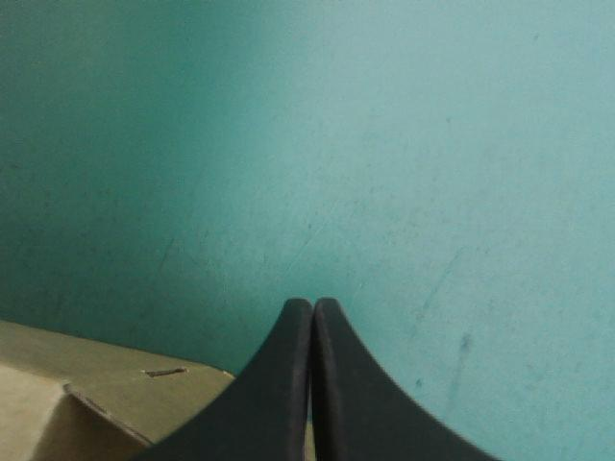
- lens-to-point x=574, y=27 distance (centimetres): 32.5
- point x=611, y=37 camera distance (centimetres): 32.3
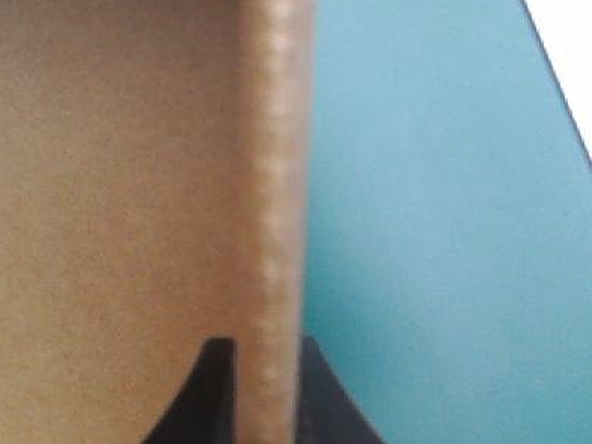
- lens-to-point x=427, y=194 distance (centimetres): 27.7
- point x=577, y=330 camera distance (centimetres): 27.3
